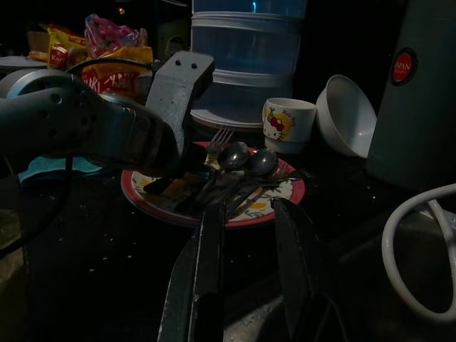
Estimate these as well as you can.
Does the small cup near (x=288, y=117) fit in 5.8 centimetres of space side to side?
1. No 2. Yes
1

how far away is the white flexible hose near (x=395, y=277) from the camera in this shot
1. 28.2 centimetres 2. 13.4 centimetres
1

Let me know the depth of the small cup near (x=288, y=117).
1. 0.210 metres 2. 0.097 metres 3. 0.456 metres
3

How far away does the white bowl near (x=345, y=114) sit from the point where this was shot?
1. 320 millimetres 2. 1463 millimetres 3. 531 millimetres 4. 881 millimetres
3

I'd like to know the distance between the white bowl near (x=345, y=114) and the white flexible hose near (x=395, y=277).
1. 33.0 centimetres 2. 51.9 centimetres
1

